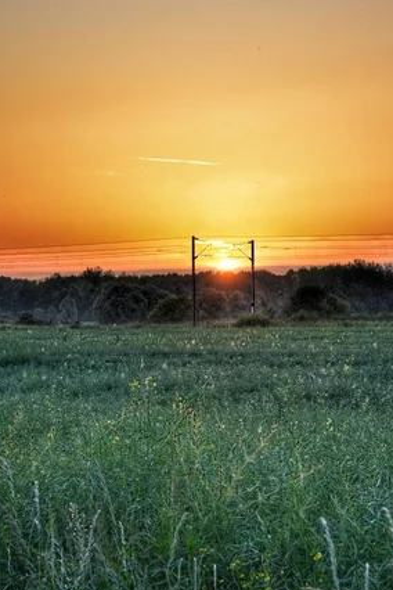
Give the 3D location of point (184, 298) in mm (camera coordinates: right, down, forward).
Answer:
(-753, 230, 51857)

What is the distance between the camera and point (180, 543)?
512 centimetres

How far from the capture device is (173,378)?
1494 centimetres

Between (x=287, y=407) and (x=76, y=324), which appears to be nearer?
(x=287, y=407)

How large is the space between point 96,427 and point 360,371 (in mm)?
8603

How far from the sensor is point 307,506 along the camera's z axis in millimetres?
5256

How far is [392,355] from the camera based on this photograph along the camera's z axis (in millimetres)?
19079

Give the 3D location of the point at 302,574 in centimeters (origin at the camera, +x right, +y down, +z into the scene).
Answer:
(61, 162, 466)

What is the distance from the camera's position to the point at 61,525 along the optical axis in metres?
5.77

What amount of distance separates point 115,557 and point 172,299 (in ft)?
153

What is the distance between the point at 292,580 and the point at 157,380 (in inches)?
414

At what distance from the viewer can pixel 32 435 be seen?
9260 millimetres

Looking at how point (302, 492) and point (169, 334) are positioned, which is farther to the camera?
point (169, 334)

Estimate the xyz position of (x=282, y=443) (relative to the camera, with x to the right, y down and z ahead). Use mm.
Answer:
(757, 1302, 7013)

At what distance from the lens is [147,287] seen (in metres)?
65.7

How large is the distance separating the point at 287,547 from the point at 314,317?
3877 centimetres

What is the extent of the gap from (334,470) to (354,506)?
773mm

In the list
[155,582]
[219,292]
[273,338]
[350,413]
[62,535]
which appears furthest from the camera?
[219,292]

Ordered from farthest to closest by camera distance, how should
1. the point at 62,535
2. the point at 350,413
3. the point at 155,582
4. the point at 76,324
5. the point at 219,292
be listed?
the point at 219,292, the point at 76,324, the point at 350,413, the point at 62,535, the point at 155,582

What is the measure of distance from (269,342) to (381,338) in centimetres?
392

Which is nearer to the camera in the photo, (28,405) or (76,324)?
(28,405)

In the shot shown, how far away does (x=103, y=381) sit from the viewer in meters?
15.0

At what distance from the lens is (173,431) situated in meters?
6.64
